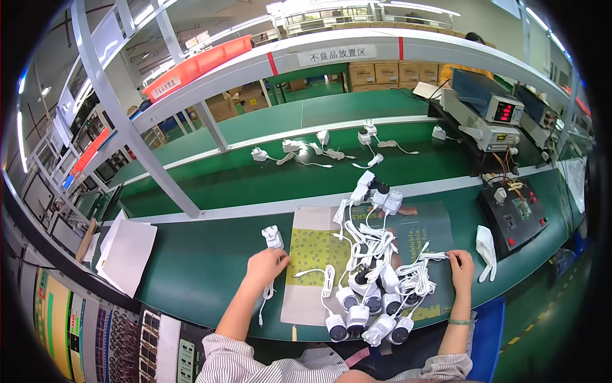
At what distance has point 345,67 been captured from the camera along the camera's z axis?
2.238 metres

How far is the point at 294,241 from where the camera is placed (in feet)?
1.841

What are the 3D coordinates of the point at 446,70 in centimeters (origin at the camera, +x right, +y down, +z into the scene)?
(104.0, -87.2, 90.4)

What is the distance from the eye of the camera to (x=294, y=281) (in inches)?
19.28

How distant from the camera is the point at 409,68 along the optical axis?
1.919 meters

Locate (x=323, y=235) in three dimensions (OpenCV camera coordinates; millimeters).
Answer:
(64, 129, 562)

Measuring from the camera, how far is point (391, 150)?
0.740 metres

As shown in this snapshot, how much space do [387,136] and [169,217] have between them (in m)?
1.099

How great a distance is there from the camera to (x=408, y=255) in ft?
1.509

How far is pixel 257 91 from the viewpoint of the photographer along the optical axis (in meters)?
2.719

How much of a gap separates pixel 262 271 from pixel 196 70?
534 mm

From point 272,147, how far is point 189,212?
0.475 meters

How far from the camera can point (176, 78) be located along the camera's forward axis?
36.6 cm

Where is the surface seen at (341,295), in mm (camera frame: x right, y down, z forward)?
(94, 248, 414)

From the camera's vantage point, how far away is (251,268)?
433 millimetres

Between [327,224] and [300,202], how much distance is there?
0.121 metres
